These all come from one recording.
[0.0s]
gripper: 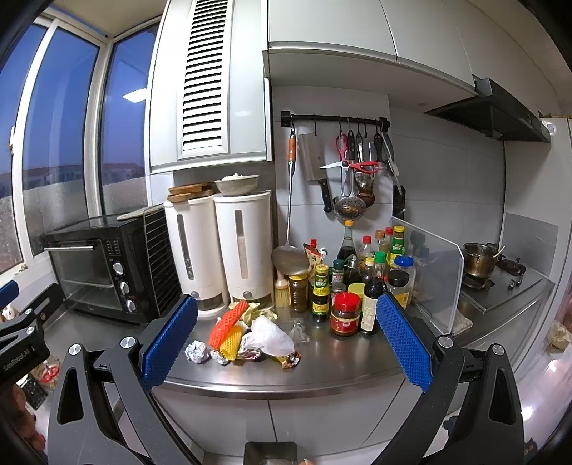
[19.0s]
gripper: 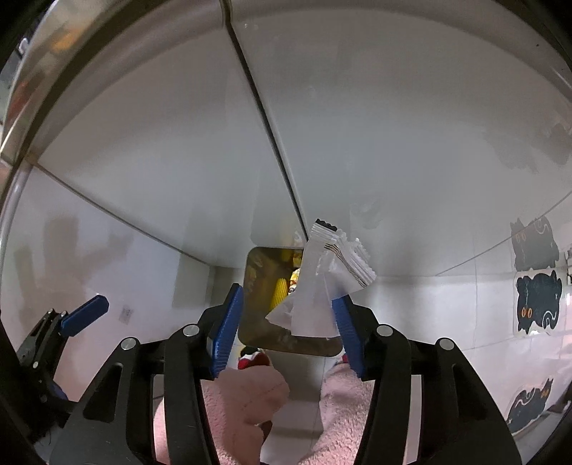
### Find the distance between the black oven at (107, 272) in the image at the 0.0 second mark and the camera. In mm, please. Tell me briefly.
It's roughly 522 millimetres from the lens.

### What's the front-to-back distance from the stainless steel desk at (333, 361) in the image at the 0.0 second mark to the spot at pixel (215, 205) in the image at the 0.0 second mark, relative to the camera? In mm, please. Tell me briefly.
130 millimetres more distance.

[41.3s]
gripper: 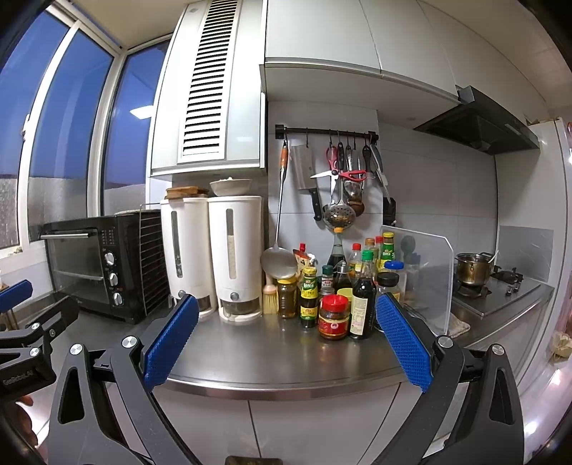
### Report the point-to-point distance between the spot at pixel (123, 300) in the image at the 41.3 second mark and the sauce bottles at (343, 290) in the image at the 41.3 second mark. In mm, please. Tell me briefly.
Just about 688 millimetres.

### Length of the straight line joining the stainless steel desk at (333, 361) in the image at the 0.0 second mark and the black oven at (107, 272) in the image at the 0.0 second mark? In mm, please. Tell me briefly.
Roughly 710 millimetres in a straight line.

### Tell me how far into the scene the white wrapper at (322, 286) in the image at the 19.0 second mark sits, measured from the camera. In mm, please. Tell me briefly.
It's about 98 millimetres away.

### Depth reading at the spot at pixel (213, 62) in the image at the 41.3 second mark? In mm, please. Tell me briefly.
I'd estimate 615 millimetres.

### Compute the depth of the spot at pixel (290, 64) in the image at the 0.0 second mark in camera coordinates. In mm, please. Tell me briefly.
Around 481 millimetres.

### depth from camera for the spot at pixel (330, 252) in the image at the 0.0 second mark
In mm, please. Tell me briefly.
It's roughly 807 millimetres from the lens.

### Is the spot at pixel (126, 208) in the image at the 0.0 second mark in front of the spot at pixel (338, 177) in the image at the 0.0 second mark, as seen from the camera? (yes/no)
No

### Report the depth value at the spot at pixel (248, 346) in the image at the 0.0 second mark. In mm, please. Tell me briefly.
Looks like 470 millimetres.

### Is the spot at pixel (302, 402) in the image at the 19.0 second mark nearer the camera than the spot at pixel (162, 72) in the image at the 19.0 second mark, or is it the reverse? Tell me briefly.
Pretty sure it's the spot at pixel (162, 72) in the image at the 19.0 second mark.

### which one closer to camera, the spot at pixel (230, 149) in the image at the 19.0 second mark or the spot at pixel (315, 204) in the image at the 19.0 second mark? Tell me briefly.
The spot at pixel (230, 149) in the image at the 19.0 second mark is closer.

